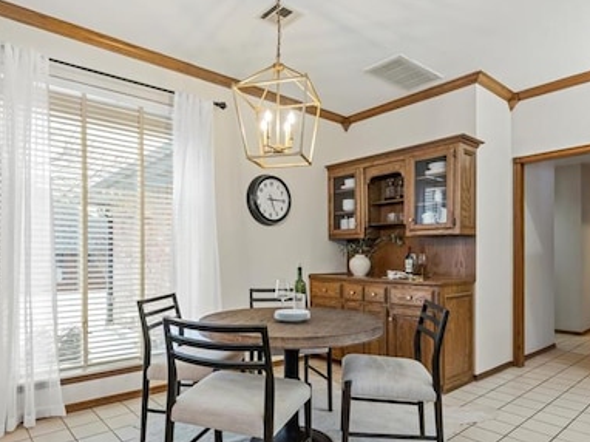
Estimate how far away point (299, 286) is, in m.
2.886
